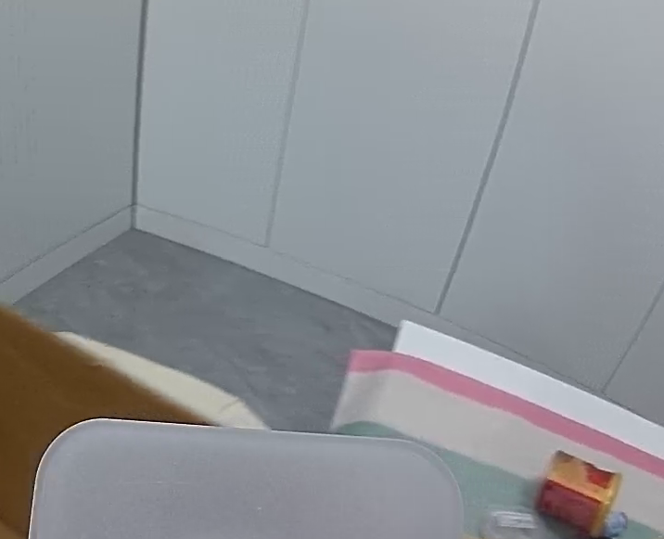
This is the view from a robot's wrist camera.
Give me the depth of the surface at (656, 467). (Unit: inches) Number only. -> 21.1
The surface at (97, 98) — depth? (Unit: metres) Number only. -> 1.278
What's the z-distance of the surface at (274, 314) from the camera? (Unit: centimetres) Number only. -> 138.9
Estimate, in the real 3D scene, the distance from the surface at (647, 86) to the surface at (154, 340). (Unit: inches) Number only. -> 47.3
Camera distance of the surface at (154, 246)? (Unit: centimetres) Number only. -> 155.5
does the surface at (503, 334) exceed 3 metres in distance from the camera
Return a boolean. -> False
